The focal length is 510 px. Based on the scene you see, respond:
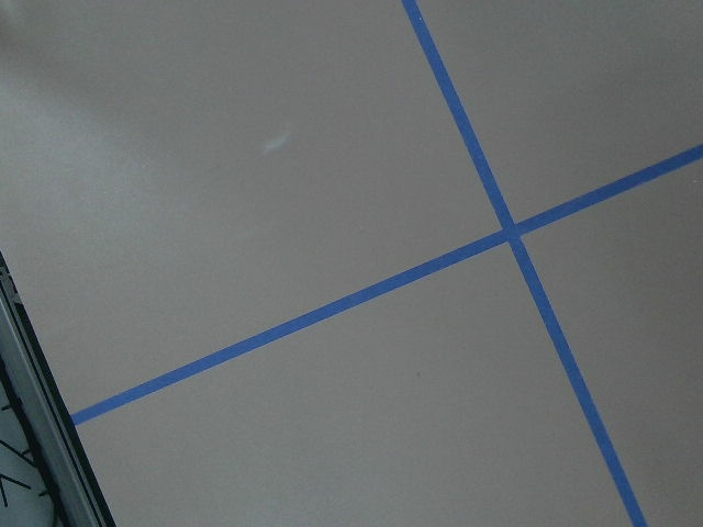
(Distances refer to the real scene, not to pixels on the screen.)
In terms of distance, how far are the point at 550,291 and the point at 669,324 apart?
93mm

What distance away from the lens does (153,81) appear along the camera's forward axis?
425 mm

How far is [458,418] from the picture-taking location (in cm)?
40.9

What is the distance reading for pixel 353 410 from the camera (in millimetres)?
416

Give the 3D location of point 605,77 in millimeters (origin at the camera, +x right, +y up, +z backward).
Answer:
(197, 146, -394)

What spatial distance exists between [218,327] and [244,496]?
0.469 ft

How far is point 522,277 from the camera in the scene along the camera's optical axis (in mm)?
402

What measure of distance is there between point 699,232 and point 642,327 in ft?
0.28

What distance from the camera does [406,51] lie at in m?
0.41

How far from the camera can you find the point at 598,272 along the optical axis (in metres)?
0.40

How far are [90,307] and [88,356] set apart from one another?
0.136 feet

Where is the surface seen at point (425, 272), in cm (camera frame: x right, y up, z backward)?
(5.9, -0.6, -40.9)

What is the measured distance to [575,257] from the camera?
1.307ft

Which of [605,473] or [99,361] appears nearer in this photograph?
[605,473]

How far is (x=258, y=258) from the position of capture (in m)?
0.42

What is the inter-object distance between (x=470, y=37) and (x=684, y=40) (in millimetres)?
162

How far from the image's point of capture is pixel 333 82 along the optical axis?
16.23 inches

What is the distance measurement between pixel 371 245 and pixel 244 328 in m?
0.13

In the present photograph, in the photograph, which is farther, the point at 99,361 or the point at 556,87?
the point at 99,361

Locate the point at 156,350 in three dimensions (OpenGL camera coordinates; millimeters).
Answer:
(-164, -72, -429)

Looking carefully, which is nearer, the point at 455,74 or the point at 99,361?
the point at 455,74
